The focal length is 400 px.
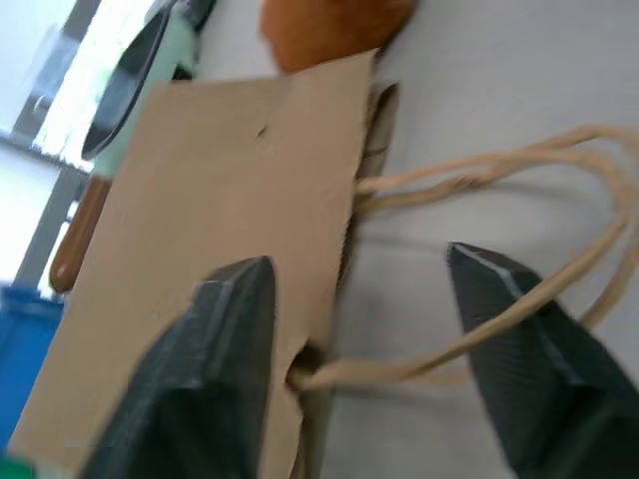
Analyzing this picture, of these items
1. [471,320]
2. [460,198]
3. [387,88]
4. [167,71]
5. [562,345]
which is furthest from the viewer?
[167,71]

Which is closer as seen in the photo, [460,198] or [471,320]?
[471,320]

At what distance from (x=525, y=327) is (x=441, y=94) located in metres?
0.12

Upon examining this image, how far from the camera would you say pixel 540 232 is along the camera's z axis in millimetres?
108

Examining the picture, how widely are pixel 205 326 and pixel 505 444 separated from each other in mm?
58

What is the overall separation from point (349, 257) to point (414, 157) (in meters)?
0.05

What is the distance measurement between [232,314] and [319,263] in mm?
82

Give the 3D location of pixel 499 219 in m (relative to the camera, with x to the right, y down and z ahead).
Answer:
(0.054, -0.006, 0.118)

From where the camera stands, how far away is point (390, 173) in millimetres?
155

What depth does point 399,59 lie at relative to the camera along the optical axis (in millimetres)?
181

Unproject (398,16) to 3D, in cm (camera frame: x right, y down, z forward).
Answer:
(3.8, -10.6, 18.7)

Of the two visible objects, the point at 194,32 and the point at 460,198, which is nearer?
the point at 460,198

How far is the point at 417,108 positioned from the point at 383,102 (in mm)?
21

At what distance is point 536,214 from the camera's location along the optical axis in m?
0.11

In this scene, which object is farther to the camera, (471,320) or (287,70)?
(287,70)

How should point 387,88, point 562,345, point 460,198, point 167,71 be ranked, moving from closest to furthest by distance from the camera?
point 562,345
point 460,198
point 387,88
point 167,71

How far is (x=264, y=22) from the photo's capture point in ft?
0.70

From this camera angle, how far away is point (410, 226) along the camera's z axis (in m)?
0.14

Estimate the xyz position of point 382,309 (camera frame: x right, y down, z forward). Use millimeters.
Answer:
(21, 24, 131)

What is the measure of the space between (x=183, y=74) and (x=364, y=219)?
346mm

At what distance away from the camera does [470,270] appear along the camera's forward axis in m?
0.09

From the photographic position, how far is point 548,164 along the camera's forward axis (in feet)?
0.37

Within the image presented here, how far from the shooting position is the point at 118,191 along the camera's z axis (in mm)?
255
